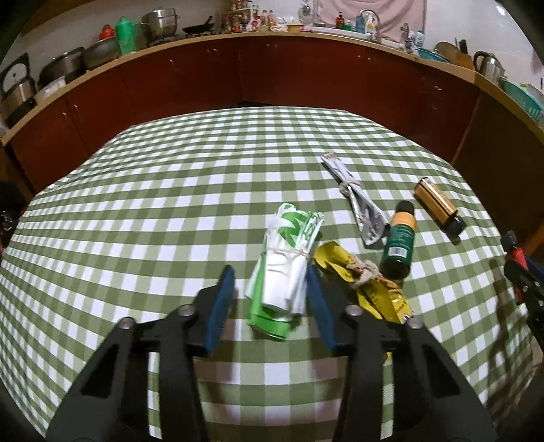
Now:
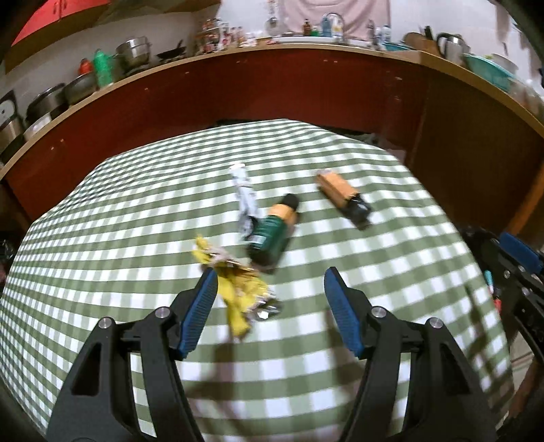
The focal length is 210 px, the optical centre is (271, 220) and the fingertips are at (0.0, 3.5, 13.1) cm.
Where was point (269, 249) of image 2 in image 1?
[410, 261]
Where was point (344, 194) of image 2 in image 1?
[449, 208]
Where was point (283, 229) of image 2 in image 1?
[412, 241]
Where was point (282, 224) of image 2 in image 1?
[413, 236]
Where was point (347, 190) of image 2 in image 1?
[450, 205]
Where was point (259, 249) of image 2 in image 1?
[400, 261]
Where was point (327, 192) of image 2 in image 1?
[427, 203]
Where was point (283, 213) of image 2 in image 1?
[412, 223]
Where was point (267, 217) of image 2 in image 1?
[397, 226]
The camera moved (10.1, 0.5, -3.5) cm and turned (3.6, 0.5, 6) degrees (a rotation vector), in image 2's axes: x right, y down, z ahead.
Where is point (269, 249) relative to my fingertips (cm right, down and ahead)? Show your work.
In image 1: (410, 261)
Lens distortion: too large to triangulate
Estimated depth ≈ 15.6 cm
Right of the camera = (x - centre x) · depth / focal length = (269 - 271) · 15.6 / 210 = -0.1 cm
Down from the camera = (y - centre y) · depth / focal length = (249 - 220) · 15.6 / 210 = 2.2 cm
Offset = (right, down, depth) - fingertips = (-0.1, 2.2, 15.6) - (0.0, 3.5, 13.1) = (-0.1, -1.3, 2.5) cm
Between the fingers? no
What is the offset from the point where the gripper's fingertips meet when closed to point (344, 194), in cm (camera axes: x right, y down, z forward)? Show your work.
In image 1: (449, 208)
Lens distortion: too large to triangulate
Estimated depth ≈ 19.0 cm
Right of the camera ≈ 6.9 cm
Down from the camera ≈ -2.5 cm
Offset = (right, down, depth) - fingertips = (6.9, -2.5, 19.0) - (0.0, 3.5, 13.1) = (6.9, -6.0, 5.9) cm
Between the fingers? no
